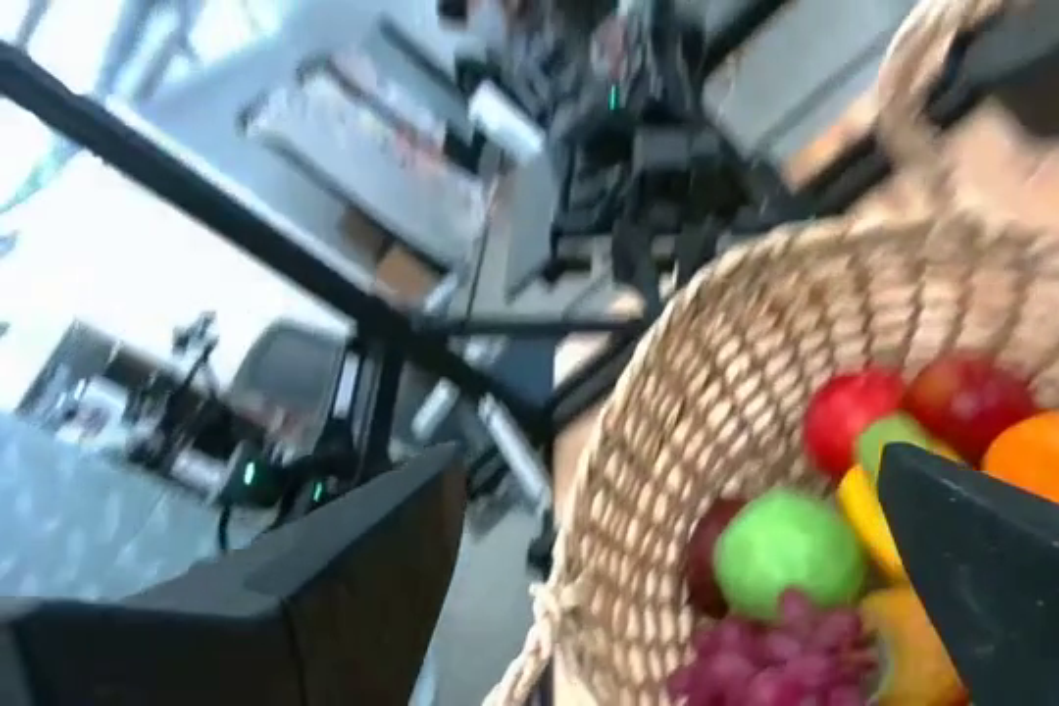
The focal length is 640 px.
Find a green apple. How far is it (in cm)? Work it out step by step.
Position in the image: (789, 554)
Edge pixels: (712, 565), (856, 536)
Span in pixels = √((856 − 712)² + (565 − 536)²) = 147 px
Physical span ≈ 8.1 cm
Distance from the camera = focal length × physical span ÷ span in pixels = 640 × 8.1 ÷ 147 = 35.3 cm
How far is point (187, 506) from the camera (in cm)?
207.4
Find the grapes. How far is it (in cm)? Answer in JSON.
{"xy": [773, 657], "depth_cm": 29.6}
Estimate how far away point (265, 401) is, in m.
1.342
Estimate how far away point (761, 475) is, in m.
0.487
